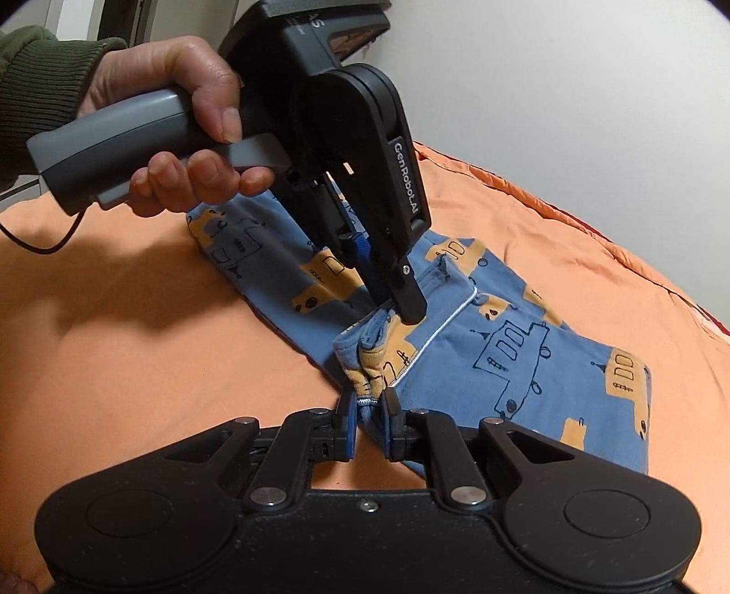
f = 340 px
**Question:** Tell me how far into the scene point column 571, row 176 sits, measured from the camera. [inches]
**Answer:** 48.7 in or so.

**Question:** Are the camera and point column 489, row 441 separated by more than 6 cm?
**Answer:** Yes

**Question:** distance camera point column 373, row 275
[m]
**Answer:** Around 0.192 m.

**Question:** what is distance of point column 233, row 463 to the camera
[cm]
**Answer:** 6.8 cm, roughly.

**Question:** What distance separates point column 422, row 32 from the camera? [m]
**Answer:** Point column 422, row 32 sits about 1.247 m away.

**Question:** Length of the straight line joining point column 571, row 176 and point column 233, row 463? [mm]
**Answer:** roughly 1631 mm

